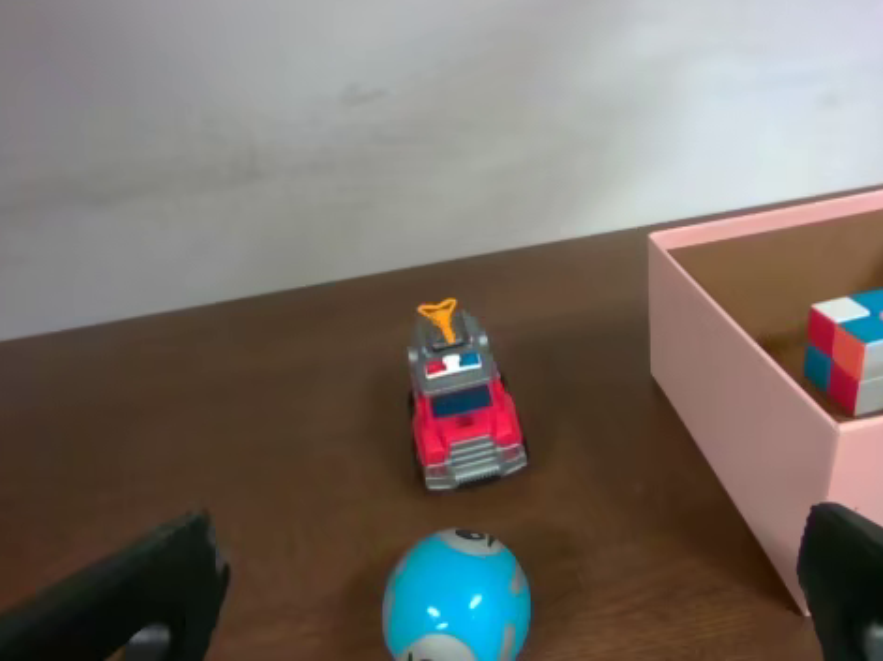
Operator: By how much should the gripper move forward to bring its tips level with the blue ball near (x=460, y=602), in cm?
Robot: 8.6 centimeters
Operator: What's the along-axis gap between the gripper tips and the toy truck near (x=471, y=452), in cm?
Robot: 19.3 centimeters
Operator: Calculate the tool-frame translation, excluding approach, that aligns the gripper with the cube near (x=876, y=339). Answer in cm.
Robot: right: 19.6 centimeters, down: 7.9 centimeters
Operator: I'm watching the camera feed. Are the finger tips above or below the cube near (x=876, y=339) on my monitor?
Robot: below
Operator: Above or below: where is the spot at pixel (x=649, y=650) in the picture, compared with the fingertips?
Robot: below
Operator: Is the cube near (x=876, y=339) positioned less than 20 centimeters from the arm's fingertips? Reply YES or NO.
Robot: NO
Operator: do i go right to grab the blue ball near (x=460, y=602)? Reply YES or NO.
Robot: NO
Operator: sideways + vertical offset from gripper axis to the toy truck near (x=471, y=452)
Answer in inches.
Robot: left: 0.9 inches, down: 5.2 inches
